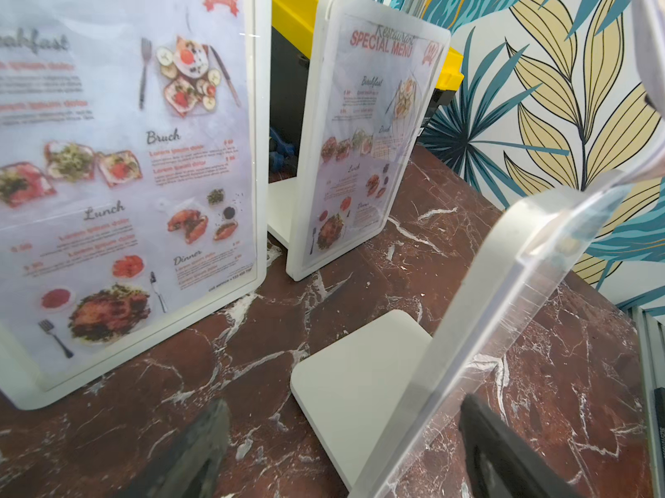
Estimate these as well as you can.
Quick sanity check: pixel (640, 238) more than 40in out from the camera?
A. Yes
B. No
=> B
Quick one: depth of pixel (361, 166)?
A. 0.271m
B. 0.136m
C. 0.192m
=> A
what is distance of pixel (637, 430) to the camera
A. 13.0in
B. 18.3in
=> A
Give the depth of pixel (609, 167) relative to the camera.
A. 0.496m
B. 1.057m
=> A
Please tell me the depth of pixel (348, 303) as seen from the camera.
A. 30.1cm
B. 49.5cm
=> A
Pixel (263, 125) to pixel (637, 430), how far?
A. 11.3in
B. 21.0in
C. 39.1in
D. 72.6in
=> B
